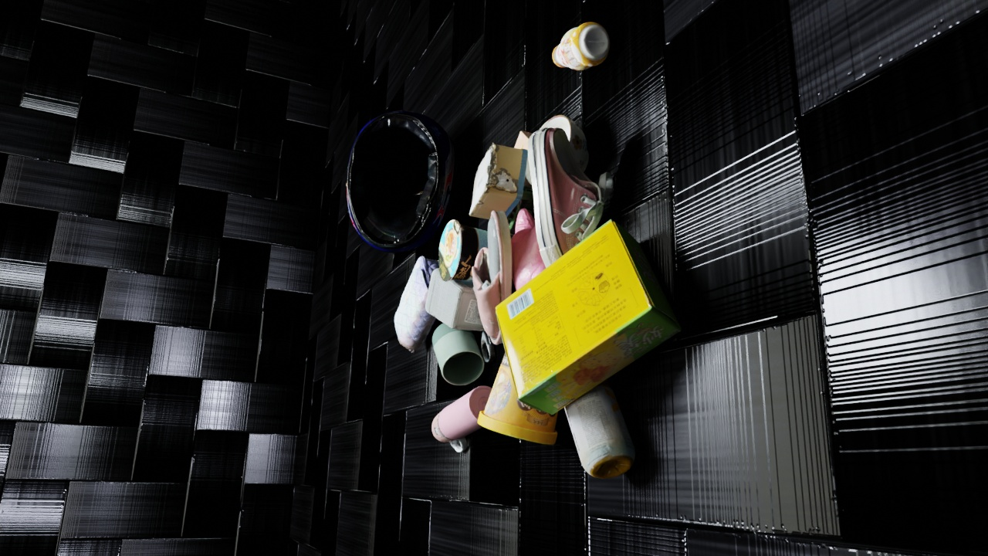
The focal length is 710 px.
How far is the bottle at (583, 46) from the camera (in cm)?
108.6
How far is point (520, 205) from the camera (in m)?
1.204
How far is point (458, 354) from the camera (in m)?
1.314
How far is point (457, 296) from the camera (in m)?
1.254
